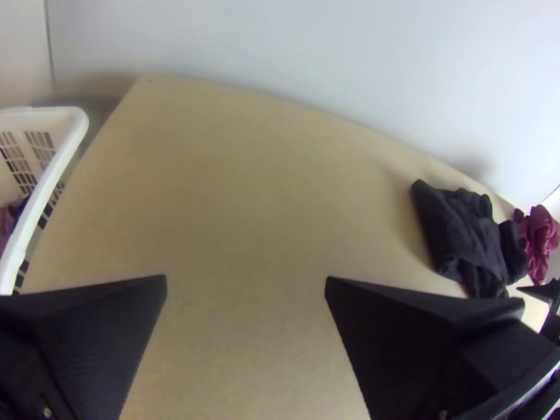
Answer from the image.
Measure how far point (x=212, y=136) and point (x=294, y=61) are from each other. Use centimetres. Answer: I get 28 cm.
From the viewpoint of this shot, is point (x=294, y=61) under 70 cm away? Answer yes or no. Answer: Yes
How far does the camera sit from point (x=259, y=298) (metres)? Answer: It's about 0.27 m away.
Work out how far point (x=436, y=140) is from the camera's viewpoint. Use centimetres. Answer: Estimated at 64 cm.
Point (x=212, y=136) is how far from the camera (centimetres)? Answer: Its depth is about 37 cm.
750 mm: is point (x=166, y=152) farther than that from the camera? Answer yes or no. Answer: No
